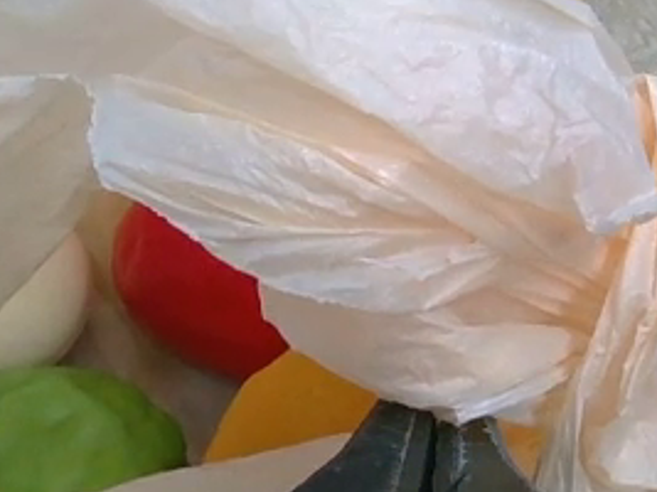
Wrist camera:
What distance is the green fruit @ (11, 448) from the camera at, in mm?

232 mm

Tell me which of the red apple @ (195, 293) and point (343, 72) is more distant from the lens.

The red apple @ (195, 293)

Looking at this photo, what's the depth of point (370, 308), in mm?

109 mm

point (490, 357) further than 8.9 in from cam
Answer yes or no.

No

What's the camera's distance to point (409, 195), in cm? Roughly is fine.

11 cm

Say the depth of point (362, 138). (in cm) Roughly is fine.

11 cm

